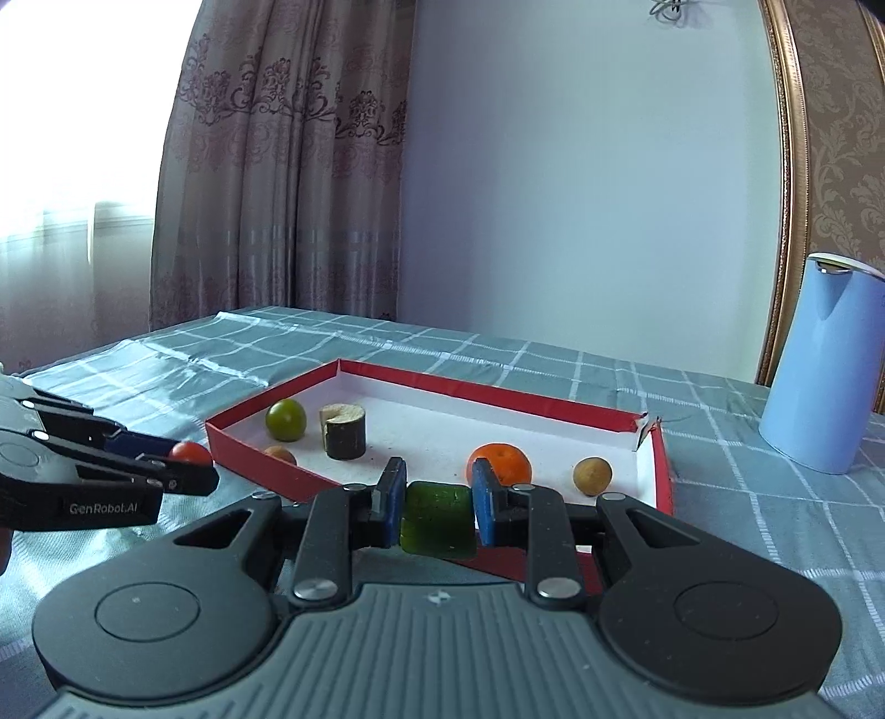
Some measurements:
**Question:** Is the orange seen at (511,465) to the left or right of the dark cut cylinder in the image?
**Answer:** Right.

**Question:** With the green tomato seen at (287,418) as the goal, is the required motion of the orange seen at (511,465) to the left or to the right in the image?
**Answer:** Left.

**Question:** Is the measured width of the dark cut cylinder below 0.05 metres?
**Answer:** Yes.

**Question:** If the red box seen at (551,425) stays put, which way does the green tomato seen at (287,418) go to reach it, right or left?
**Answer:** Right.

